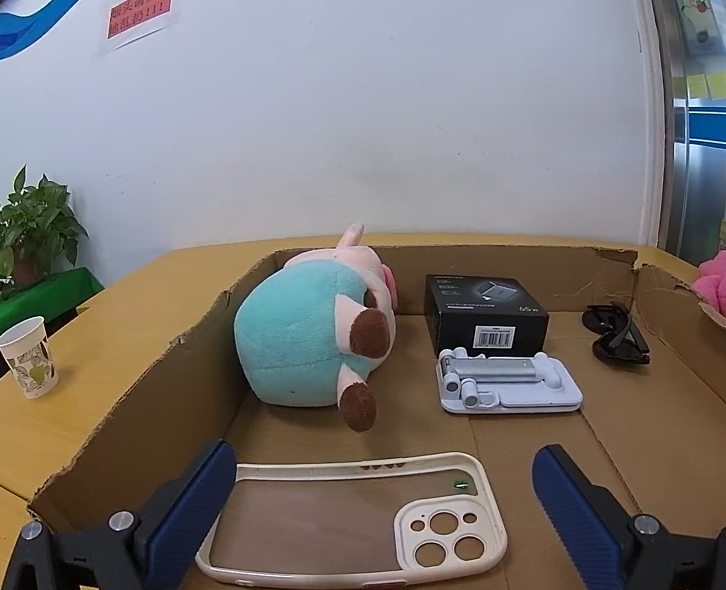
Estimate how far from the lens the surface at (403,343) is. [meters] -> 0.331 m
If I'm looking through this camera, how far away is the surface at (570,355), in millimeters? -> 293 mm
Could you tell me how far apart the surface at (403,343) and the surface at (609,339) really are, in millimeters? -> 200 mm
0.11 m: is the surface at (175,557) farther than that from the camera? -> no
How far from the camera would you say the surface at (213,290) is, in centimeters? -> 53.1 cm
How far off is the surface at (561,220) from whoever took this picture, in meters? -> 0.819 m
